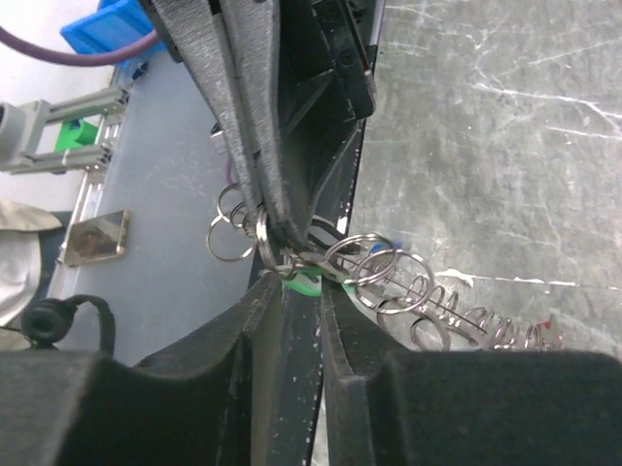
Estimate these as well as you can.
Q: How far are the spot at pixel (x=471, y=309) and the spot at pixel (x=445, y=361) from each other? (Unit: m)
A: 0.367 m.
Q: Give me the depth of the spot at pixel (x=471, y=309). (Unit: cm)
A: 37.0 cm.
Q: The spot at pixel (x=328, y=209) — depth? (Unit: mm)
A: 480 mm.
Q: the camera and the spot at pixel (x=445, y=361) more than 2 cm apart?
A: Yep.
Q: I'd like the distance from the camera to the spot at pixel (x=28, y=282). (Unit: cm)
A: 99.1 cm.
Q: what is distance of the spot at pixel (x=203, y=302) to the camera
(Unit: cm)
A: 53.9 cm.
